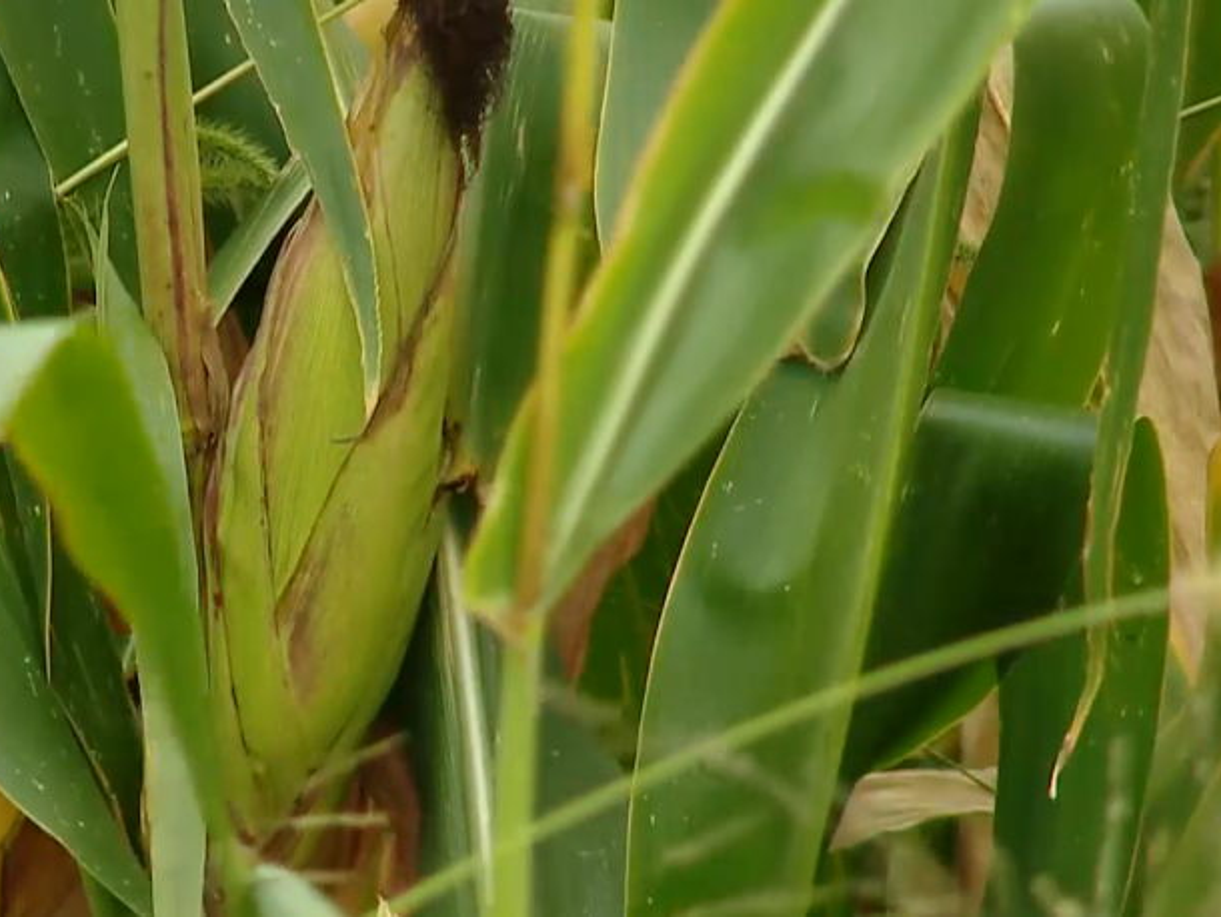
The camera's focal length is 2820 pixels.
The corn husk at (341, 459) is approximately 2.4 in in width.
The distance between the camera and the corn husk at (341, 459) comes out to 31.3 in.
